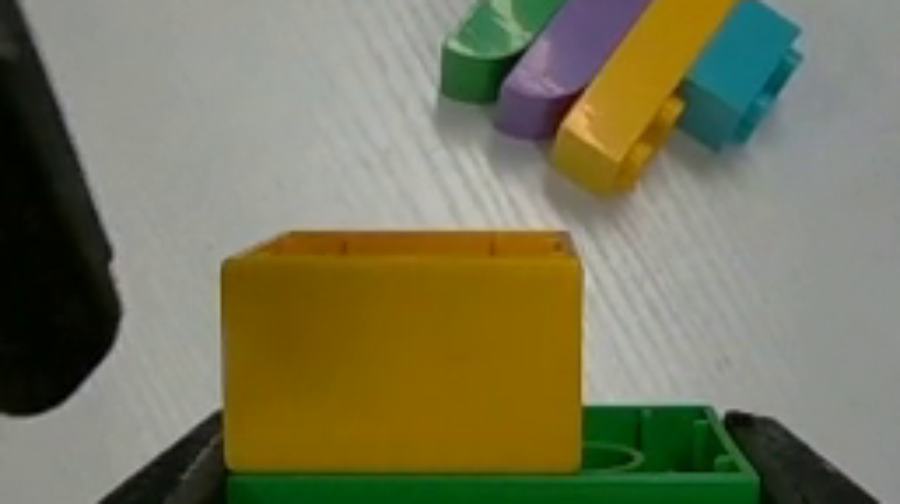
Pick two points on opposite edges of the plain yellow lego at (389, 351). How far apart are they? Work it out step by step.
Physical size ≈ 3.1 cm
Endpoints: (225, 351), (579, 351)
Size in pixels = 579 − 225 = 354 px
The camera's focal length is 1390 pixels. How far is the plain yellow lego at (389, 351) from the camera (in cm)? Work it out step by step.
Distance from the camera = focal length × physical size / size in pixels = 1390 × 3.1 / 354 = 12.2 cm
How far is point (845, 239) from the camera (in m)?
0.393
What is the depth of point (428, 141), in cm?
39.4
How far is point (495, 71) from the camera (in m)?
0.376
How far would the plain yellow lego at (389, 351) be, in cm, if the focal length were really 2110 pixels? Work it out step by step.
Distance from the camera = focal length × physical size / size in pixels = 2110 × 3.1 / 354 = 18.5 cm
